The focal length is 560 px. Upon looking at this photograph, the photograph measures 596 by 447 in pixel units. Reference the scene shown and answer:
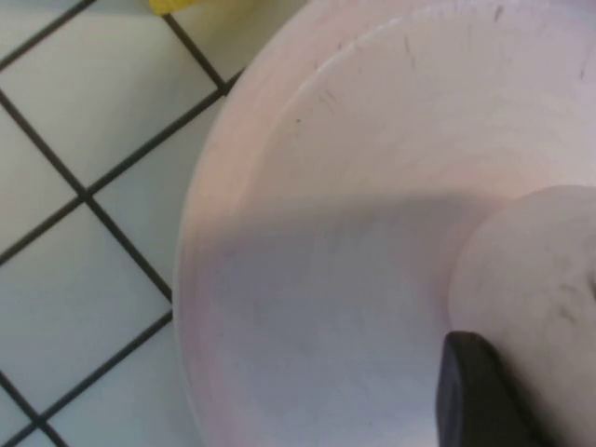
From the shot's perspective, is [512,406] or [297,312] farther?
[297,312]

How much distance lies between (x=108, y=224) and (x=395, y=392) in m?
0.102

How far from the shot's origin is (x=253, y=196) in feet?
0.563

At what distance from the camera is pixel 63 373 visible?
0.171 metres

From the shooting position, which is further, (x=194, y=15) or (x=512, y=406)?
(x=194, y=15)

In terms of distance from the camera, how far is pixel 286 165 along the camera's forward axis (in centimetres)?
17.3

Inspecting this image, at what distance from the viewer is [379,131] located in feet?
0.572

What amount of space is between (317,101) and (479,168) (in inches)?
2.13

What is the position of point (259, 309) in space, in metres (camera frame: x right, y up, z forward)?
(-0.012, -0.025, 0.172)

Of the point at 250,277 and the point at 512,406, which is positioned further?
the point at 250,277

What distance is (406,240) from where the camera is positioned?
17.6 cm

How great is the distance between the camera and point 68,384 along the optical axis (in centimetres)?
17.1

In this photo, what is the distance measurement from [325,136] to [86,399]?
10.8cm

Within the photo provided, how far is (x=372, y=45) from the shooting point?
0.172 metres

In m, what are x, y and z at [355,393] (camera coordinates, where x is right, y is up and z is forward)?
(0.017, -0.051, 0.176)

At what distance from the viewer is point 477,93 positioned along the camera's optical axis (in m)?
0.175

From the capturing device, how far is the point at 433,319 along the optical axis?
0.177 meters

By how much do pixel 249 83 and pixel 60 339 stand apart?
9.5 centimetres

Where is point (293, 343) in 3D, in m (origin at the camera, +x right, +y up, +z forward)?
(-0.002, -0.035, 0.174)

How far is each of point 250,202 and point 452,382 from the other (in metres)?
0.087

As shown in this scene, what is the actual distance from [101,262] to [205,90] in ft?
0.202
